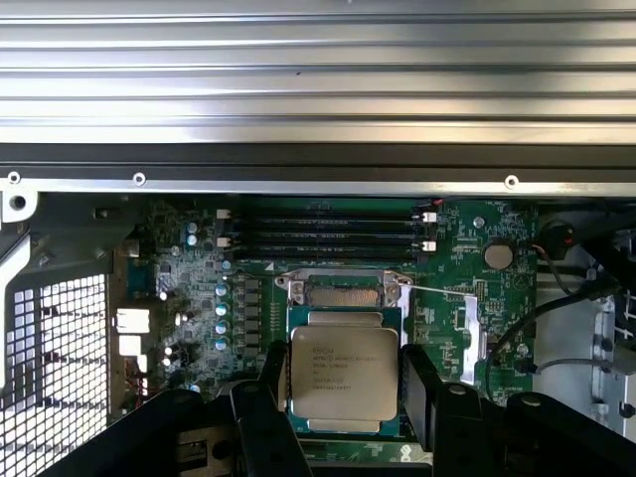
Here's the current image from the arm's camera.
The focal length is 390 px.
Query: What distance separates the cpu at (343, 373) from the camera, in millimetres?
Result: The depth is 145 millimeters.
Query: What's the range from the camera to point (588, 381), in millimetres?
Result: The camera is 304 millimeters from point (588, 381).
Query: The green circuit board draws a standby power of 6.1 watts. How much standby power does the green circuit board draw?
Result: The green circuit board draws 6.1 watts on standby.
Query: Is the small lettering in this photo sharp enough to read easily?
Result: No, the fine lettering is too blurry to read clearly.
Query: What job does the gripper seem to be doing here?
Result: Installing or removing a computer processor
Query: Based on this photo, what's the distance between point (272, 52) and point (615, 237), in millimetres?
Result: roughly 302 millimeters
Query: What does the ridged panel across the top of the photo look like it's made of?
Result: It looks like it's made of shiny, silvery metal.
